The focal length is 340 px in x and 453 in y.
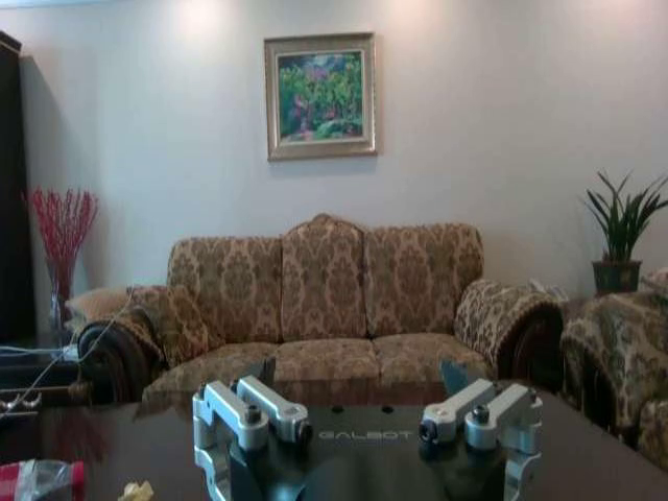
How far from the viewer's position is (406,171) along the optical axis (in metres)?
2.38

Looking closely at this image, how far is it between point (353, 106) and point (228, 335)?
4.672 feet

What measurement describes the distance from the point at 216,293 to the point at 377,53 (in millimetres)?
1642

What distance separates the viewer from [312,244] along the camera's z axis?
2.17 metres

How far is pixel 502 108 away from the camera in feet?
7.70

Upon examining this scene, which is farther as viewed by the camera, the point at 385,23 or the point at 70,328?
the point at 385,23

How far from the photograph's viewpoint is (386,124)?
2386mm

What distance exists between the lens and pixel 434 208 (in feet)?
7.78

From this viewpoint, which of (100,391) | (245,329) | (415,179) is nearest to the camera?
(100,391)

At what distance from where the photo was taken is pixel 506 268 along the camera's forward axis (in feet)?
7.69

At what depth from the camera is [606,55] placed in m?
2.32

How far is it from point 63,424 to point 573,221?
9.286 feet

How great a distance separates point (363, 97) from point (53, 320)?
2.41m

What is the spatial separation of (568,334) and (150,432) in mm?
1488

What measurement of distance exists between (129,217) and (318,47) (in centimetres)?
165.6

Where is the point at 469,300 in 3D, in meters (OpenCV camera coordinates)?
(0.749, 0.191, 1.928)

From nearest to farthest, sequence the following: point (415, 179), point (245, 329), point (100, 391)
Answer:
point (100, 391) → point (245, 329) → point (415, 179)

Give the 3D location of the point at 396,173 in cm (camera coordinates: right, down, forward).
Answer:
(41.1, -42.8, 238.6)

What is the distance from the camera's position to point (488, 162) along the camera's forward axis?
2.35m

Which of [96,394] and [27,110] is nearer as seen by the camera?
[96,394]

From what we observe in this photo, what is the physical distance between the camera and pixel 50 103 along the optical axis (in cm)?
249.6

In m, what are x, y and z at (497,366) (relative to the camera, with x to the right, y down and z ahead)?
(0.689, 0.361, 1.458)

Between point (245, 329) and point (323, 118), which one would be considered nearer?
point (245, 329)
